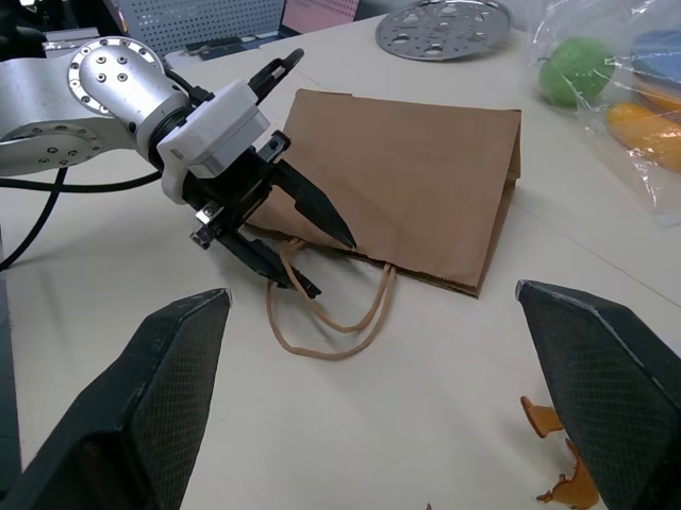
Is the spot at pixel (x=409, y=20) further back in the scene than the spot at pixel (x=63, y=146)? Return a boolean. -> true
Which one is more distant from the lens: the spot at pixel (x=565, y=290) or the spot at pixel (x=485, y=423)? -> the spot at pixel (x=485, y=423)
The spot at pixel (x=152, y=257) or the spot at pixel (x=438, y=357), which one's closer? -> the spot at pixel (x=438, y=357)
